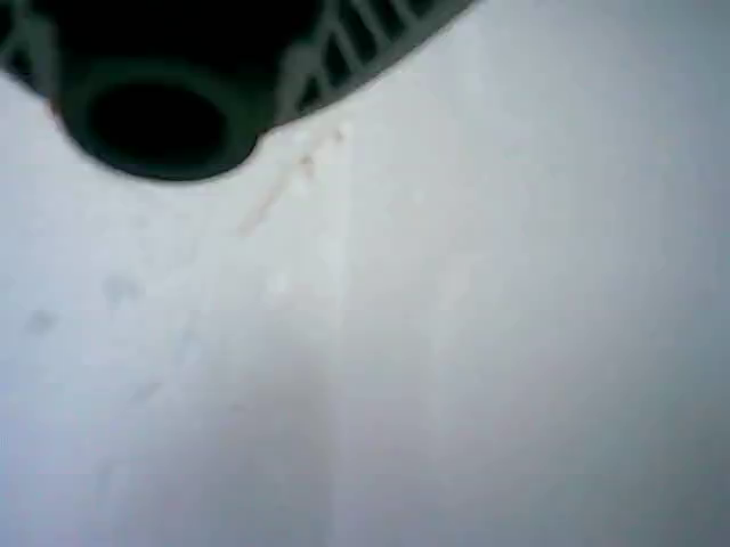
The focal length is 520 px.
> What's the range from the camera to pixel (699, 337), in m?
0.212
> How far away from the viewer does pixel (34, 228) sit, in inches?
7.6
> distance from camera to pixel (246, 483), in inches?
8.7
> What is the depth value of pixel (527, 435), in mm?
221
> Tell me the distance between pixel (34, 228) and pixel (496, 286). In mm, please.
176
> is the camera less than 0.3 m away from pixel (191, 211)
Yes
